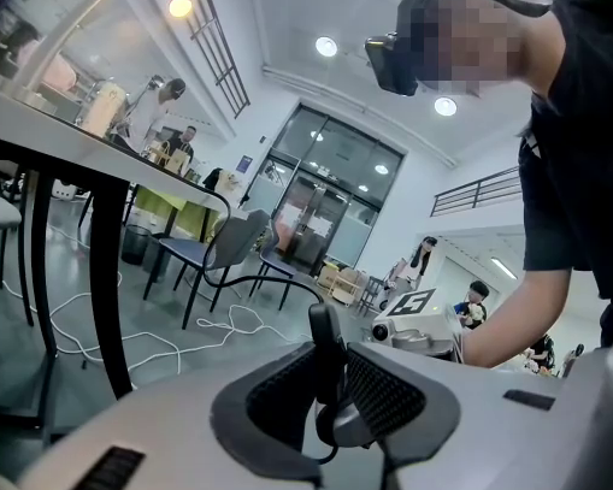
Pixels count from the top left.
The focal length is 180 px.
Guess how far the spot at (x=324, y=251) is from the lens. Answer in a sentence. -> Looking through the camera, the spot at (x=324, y=251) is about 15.7 feet away.
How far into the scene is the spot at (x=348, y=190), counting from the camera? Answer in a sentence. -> As far as I can tell, the spot at (x=348, y=190) is 15.6 feet from the camera.
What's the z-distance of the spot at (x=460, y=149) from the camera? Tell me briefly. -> The spot at (x=460, y=149) is at a depth of 12.1 feet.
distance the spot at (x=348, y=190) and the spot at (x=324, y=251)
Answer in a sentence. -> The actual distance between the spot at (x=348, y=190) and the spot at (x=324, y=251) is close to 5.8 feet.
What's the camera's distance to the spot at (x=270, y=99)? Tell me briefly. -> The spot at (x=270, y=99) sits 14.6 feet from the camera.
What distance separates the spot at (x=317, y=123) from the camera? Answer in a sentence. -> The spot at (x=317, y=123) appears at a camera distance of 15.7 feet.
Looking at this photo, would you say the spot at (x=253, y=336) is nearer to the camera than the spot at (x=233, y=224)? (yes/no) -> No.
